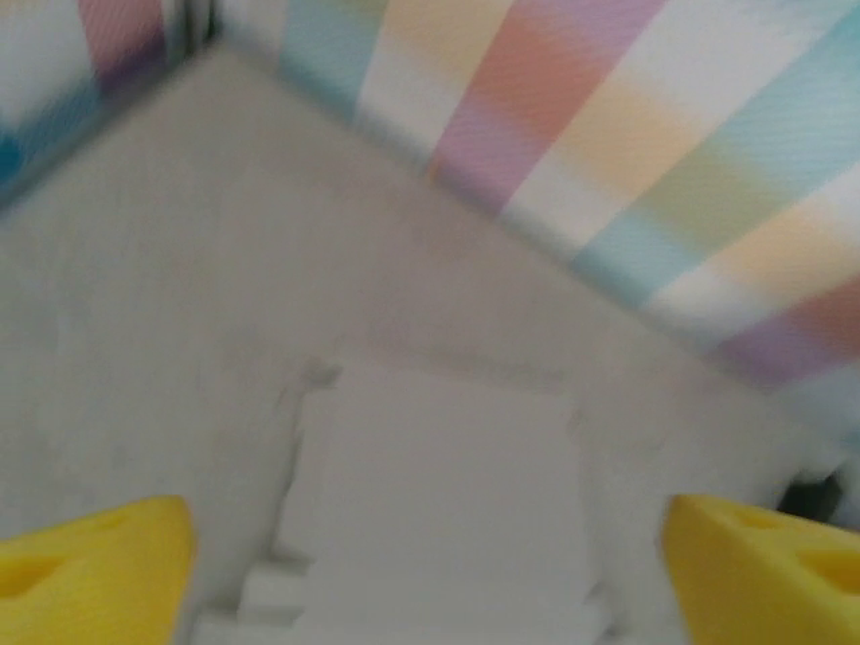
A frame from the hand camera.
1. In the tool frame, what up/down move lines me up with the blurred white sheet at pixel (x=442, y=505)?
Down: 21.5 cm.
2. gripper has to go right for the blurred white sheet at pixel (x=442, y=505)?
Yes.
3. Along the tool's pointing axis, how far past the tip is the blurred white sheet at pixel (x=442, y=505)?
21.9 cm.
